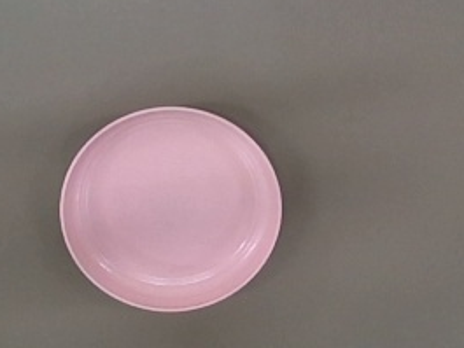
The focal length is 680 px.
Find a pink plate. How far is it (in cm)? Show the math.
Location: (172, 210)
Endpoints: (60, 208), (281, 208)
Apparent size = 281 - 60 = 221 px
Physical size ≈ 19.7 cm
Distance = focal length × physical size / apparent size = 680 × 19.7 / 221 = 60.6 cm
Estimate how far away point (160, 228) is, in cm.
63.4
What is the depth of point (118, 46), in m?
0.588
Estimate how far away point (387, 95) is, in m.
0.622
